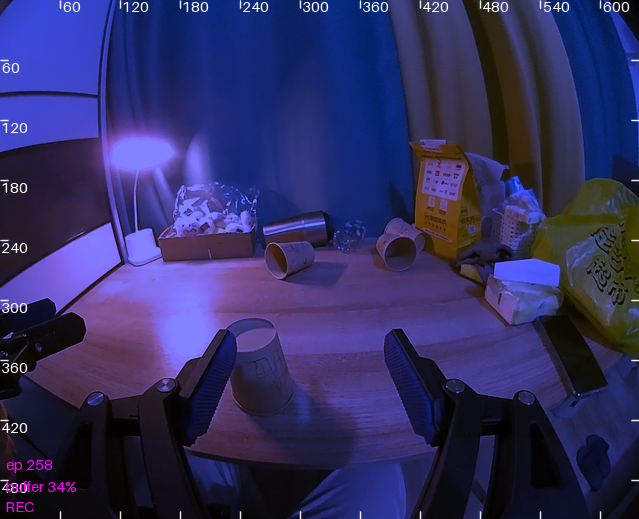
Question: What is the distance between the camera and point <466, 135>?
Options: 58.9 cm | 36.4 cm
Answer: 58.9 cm

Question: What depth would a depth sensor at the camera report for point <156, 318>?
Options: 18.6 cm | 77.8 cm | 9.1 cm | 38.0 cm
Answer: 38.0 cm

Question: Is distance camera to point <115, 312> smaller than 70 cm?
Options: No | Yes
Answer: Yes

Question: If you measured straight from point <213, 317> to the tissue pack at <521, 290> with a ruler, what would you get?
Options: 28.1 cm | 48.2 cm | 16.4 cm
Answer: 48.2 cm

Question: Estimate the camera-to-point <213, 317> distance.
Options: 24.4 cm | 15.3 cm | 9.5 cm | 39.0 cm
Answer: 39.0 cm

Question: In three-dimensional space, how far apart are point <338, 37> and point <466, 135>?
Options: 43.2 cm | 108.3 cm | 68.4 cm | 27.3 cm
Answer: 43.2 cm

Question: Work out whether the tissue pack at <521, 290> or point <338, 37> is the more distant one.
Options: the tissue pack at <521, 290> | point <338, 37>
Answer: point <338, 37>

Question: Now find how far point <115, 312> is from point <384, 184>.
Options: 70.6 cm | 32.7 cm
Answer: 70.6 cm

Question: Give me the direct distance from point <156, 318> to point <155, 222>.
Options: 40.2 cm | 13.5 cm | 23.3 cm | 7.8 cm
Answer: 40.2 cm

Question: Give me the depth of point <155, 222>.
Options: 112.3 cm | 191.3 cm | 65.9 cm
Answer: 65.9 cm

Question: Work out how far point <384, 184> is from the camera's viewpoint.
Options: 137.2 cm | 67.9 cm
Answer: 67.9 cm

